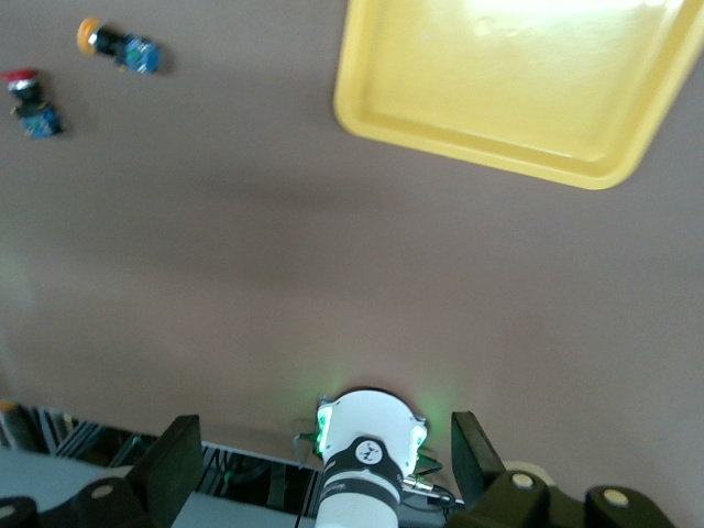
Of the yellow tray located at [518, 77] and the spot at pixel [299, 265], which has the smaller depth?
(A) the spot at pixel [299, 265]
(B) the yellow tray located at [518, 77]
B
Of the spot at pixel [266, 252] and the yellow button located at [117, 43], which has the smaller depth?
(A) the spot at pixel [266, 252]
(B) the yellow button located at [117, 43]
B
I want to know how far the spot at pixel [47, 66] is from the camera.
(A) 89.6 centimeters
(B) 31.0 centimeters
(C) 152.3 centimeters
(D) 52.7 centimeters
D
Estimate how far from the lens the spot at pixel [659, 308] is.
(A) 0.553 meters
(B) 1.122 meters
A
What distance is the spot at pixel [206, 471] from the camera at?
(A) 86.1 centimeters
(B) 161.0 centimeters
A
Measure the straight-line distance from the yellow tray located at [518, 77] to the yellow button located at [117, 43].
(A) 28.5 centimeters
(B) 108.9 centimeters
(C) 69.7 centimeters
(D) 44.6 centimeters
D
